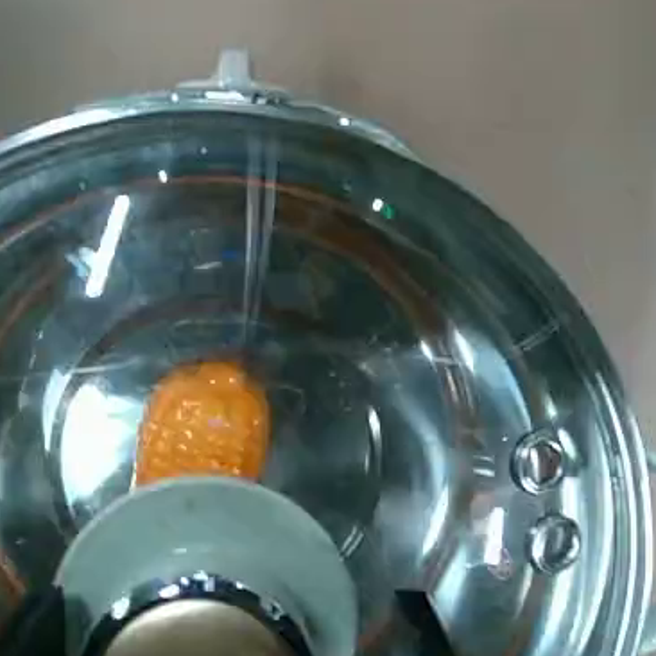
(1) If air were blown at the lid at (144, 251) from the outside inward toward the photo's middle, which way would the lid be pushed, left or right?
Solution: Right
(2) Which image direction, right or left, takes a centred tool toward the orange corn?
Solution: Left
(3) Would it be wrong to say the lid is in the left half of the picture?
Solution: No
